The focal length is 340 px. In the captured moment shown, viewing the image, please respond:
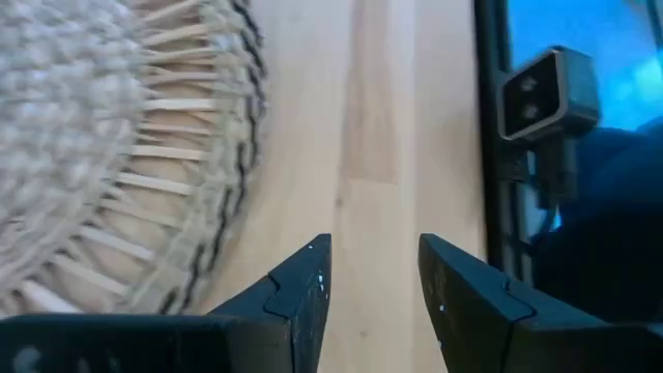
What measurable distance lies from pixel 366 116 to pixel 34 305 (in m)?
0.18

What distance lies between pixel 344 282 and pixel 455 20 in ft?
0.66

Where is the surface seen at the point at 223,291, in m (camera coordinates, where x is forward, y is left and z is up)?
(0.157, 0.052, -0.047)

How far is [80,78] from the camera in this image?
0.537 ft

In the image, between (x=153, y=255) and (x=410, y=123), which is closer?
(x=153, y=255)

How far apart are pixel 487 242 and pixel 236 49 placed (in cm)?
18.4

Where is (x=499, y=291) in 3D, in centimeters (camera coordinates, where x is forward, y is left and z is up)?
(6.7, -3.3, -2.0)

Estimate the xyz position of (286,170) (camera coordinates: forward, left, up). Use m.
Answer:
(0.181, 0.026, 0.011)

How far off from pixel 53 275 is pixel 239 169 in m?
0.09

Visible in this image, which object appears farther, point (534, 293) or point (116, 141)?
point (116, 141)

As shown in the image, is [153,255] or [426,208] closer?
[153,255]

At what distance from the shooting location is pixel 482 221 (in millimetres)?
204

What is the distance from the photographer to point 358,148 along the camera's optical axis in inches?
7.70

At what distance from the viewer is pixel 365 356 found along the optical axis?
166 millimetres

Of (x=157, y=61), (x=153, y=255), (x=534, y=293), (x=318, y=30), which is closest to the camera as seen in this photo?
(x=534, y=293)

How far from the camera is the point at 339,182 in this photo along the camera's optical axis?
187 mm

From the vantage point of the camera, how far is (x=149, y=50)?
6.91 inches

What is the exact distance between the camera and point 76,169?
0.15 meters

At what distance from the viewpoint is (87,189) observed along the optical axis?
15.2 cm

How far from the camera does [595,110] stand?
0.17 metres

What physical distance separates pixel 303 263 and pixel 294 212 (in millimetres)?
97

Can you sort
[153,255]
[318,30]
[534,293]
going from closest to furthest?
[534,293]
[153,255]
[318,30]

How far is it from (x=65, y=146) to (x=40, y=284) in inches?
2.43
